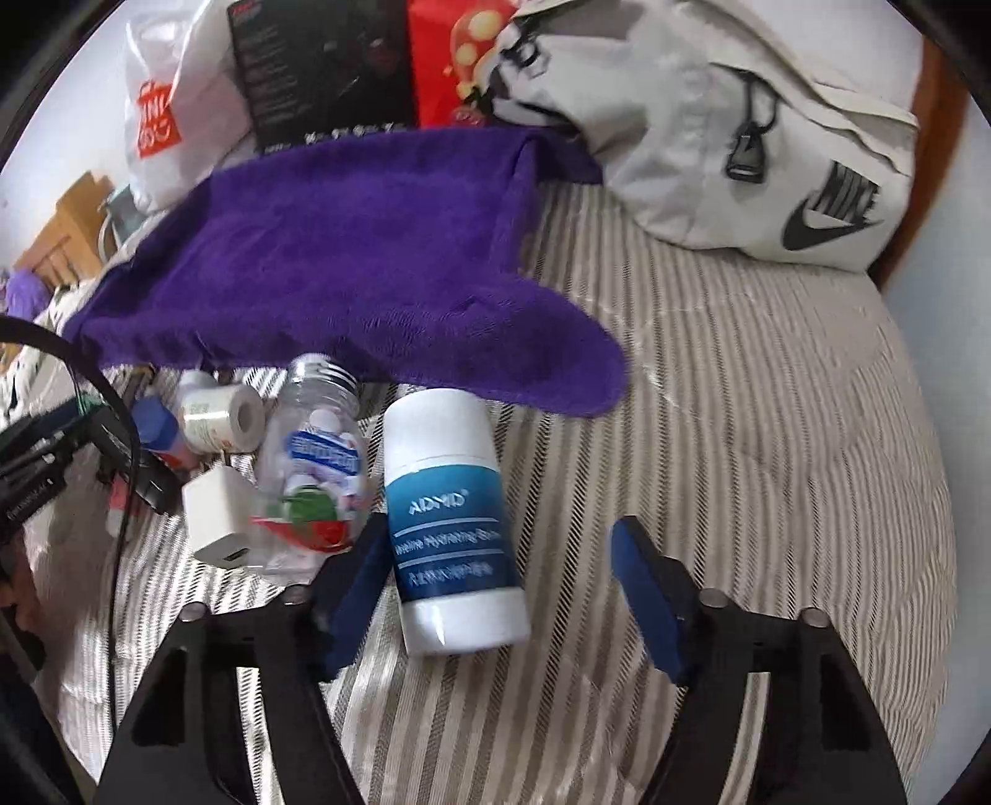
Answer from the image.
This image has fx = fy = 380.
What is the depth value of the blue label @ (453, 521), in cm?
10
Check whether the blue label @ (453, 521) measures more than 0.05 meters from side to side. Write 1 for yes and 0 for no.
0
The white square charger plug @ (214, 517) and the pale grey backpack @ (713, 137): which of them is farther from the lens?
pale grey backpack
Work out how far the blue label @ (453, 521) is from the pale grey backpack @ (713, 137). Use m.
0.21
